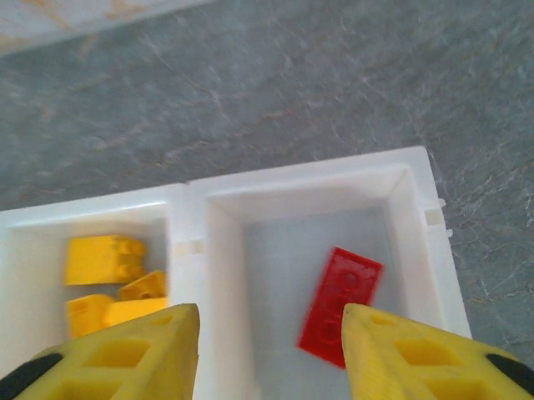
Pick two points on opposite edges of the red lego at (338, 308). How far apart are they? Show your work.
Actual span: about 6.2 cm
Edge pixels: (319, 357), (359, 256)
Span in the image = sqrt((359 - 319)^2 + (357 - 256)^2) = 109 px
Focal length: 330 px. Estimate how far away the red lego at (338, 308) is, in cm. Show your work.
Depth = focal length * actual span / span in the image = 330 * 6.2 / 109 = 18.8 cm
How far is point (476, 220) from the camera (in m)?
0.214
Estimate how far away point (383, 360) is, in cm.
6.3
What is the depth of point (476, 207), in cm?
21.6
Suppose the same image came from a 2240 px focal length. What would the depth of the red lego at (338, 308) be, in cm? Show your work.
Depth = focal length * actual span / span in the image = 2240 * 6.2 / 109 = 127.4 cm
